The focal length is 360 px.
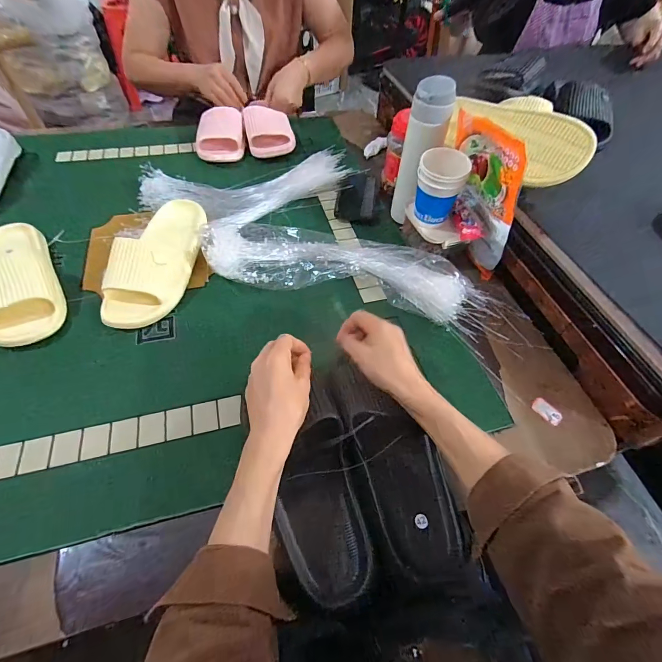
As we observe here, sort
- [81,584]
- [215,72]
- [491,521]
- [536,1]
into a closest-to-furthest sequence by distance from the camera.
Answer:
[491,521], [81,584], [215,72], [536,1]

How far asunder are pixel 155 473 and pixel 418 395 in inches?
11.78

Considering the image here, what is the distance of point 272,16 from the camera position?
35.97 inches

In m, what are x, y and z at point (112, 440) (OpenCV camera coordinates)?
(-0.257, 0.128, 0.419)

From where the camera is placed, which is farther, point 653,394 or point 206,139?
point 206,139

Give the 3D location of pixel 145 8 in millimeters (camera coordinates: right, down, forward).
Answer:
(-457, -794, 878)

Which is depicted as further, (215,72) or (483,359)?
(215,72)

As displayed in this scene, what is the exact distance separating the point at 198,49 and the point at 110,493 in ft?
3.494

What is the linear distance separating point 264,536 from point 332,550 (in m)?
0.085

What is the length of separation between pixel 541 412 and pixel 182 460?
17.61 inches

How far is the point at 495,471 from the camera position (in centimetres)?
31.1

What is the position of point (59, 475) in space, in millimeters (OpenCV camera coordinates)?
(-298, 160, 392)

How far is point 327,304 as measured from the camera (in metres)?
0.557

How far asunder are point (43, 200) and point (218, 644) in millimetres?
814

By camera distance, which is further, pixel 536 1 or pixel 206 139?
pixel 536 1

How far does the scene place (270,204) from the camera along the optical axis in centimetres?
68.5

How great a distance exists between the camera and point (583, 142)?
518mm

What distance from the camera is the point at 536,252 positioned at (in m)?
0.533

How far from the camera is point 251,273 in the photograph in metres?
0.551

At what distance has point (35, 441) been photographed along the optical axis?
41.0 centimetres

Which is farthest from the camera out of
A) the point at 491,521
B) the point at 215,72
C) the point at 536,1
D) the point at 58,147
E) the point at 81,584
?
the point at 536,1

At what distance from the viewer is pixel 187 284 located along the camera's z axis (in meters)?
0.552

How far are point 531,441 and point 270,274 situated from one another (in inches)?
16.83
